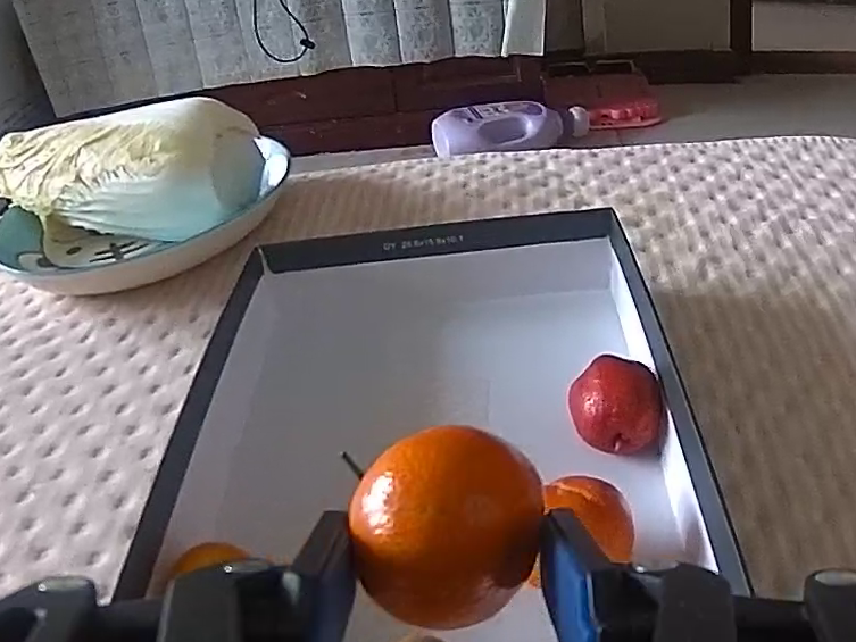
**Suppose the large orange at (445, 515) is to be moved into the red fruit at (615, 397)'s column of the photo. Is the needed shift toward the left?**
no

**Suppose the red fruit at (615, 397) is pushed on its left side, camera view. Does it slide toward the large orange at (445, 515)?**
no

